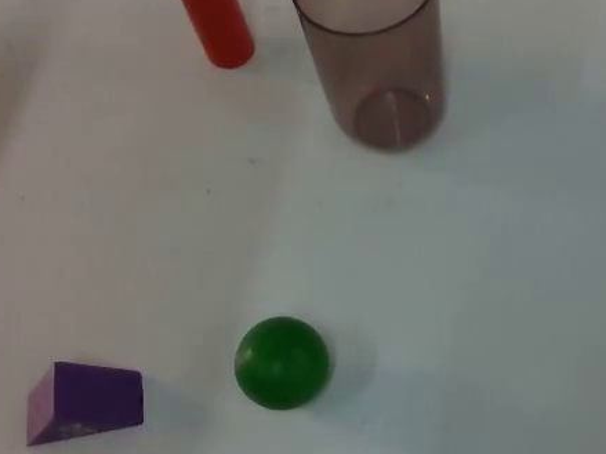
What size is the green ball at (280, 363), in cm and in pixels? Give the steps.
Actual size ≈ 4.3 cm
Endpoints: (235, 363), (329, 363)
Size in pixels = 329 - 235 = 94 px
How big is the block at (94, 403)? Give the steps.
Actual size ≈ 5.5 cm
Endpoints: (28, 403), (142, 403)
Size in pixels = 142 - 28 = 114 px
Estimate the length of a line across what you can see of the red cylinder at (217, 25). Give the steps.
Actual size ≈ 2.7 cm
Endpoints: (198, 33), (243, 15)
Size in pixels = sqrt((243 - 198)^2 + (33 - 15)^2) = 48 px
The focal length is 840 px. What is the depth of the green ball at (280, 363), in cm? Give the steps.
Depth = focal length * actual size / size in pixels = 840 * 4.3 / 94 = 38.4 cm
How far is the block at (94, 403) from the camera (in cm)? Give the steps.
Depth = focal length * actual size / size in pixels = 840 * 5.5 / 114 = 40.5 cm
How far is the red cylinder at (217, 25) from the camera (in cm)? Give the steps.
Depth = focal length * actual size / size in pixels = 840 * 2.7 / 48 = 47.2 cm
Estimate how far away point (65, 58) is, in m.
0.522
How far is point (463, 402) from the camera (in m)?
0.408
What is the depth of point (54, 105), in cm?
50.7
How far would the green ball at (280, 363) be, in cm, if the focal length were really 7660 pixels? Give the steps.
Depth = focal length * actual size / size in pixels = 7660 * 4.3 / 94 = 350.4 cm
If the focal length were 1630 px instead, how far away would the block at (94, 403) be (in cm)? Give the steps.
Depth = focal length * actual size / size in pixels = 1630 * 5.5 / 114 = 78.6 cm
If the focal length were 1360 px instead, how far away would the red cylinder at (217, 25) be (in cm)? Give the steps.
Depth = focal length * actual size / size in pixels = 1360 * 2.7 / 48 = 76.5 cm
